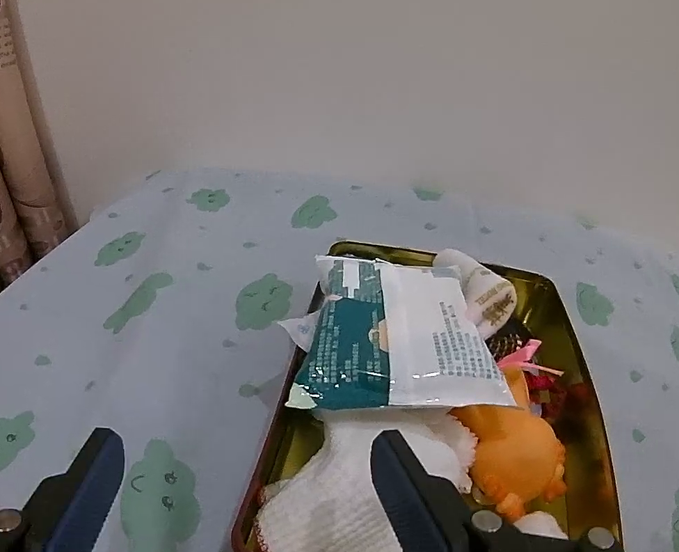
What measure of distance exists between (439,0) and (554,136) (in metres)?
0.194

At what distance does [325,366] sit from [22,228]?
2.309ft

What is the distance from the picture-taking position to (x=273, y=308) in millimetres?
330

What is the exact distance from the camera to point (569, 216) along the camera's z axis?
0.482 metres

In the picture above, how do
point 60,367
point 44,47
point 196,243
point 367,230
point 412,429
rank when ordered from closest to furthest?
point 412,429
point 60,367
point 196,243
point 367,230
point 44,47

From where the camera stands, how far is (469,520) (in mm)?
79

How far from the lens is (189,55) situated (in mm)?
476

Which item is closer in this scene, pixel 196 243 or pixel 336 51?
pixel 196 243

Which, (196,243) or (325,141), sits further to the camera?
(325,141)

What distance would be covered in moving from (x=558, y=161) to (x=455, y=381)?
40.3 cm

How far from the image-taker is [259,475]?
15.8 centimetres

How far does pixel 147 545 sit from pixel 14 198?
26.51 inches

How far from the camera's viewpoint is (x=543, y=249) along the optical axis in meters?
0.432

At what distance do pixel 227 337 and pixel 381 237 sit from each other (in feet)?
0.644

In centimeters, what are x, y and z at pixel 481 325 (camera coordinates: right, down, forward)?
(8.3, 2.6, 23.7)

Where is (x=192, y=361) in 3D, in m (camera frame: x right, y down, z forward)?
(-0.098, 0.057, 0.272)

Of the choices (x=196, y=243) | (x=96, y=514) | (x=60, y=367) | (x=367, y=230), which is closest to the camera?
(x=96, y=514)

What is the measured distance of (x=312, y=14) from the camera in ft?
1.392

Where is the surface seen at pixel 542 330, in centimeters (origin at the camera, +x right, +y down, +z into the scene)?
(15.8, 3.8, 30.1)

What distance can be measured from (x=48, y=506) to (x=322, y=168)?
50.8 cm

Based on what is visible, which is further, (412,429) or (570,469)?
(570,469)

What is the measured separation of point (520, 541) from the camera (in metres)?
0.070

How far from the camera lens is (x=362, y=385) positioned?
163 mm
